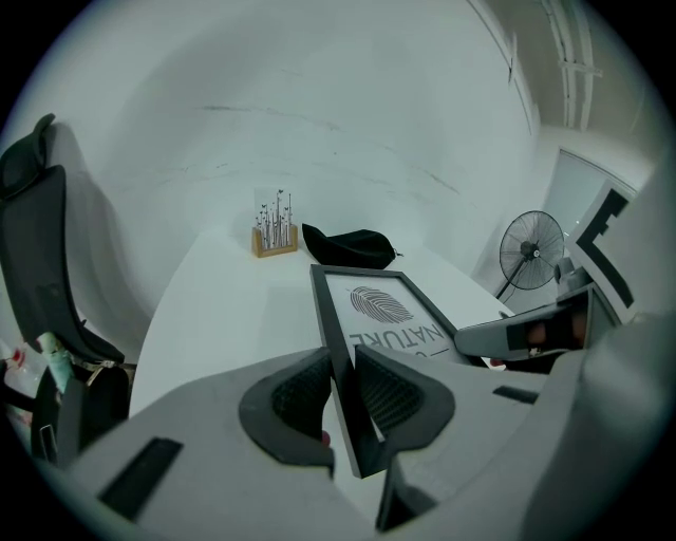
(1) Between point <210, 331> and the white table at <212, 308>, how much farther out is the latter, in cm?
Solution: 2.9
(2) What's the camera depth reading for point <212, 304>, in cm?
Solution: 20.0
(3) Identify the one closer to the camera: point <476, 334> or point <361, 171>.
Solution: point <476, 334>
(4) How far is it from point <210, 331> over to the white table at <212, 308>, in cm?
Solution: 4.2
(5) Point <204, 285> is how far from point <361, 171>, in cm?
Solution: 47.5
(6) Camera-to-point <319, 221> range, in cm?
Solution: 45.9
